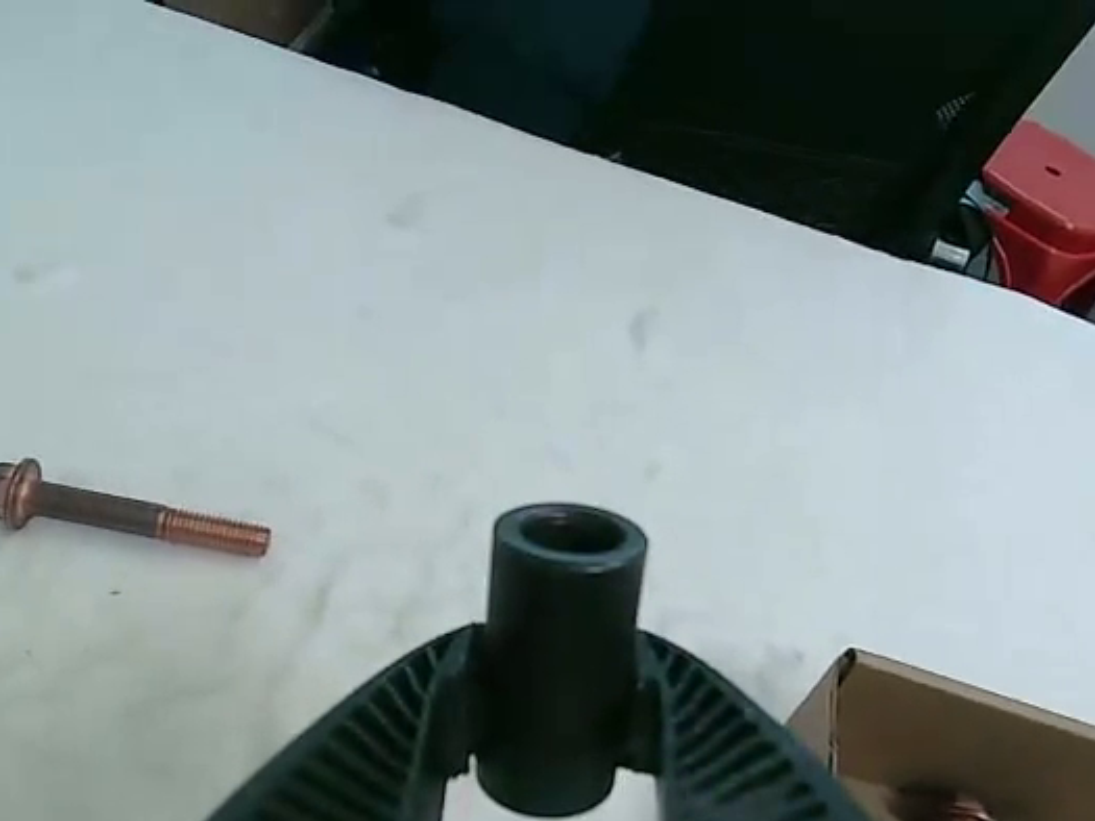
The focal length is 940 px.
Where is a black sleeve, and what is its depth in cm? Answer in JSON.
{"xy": [566, 655], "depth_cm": 12.0}
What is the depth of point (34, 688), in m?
0.237
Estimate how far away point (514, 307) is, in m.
0.380
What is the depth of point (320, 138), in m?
0.430
